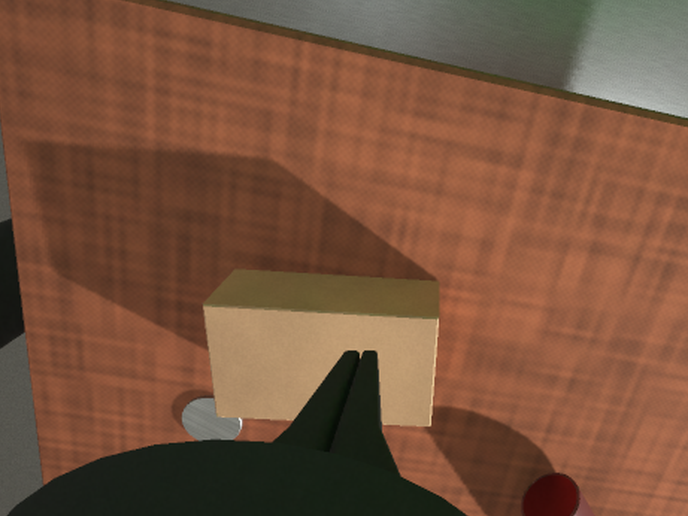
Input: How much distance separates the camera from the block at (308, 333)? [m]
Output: 0.162 meters, roughly.
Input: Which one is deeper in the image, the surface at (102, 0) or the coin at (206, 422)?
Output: Looks like the coin at (206, 422).
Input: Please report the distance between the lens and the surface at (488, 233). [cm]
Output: Depth: 16.5 centimeters.
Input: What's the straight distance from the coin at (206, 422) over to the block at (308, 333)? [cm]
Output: Approximately 8.1 centimeters.
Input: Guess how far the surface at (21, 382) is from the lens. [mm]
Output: Roughly 1243 millimeters from the viewpoint.
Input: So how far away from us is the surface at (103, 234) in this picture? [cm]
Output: Its depth is about 19.3 centimeters.
